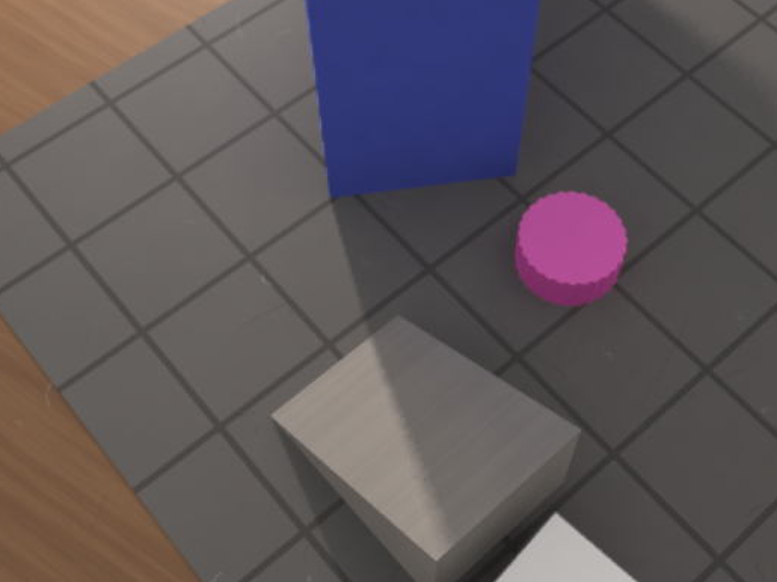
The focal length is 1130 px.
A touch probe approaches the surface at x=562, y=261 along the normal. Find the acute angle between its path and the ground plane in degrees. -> 90°
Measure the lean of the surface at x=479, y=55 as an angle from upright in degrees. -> 0°
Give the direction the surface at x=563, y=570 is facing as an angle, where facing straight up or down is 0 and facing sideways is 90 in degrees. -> 0°
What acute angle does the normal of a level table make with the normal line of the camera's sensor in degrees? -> 28°
